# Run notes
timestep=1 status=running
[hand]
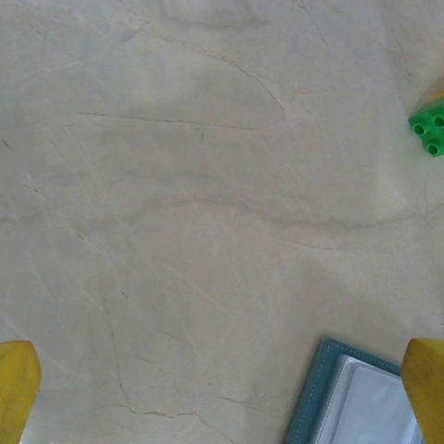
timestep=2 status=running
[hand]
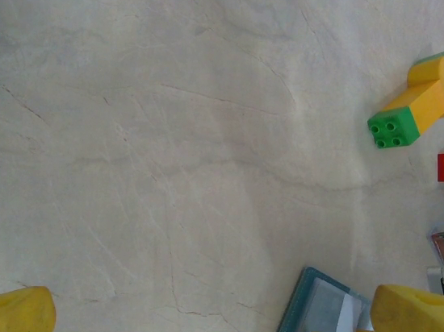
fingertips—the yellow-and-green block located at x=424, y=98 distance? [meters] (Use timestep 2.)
about 0.309 metres

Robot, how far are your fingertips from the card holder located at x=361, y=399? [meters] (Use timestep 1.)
about 0.162 metres

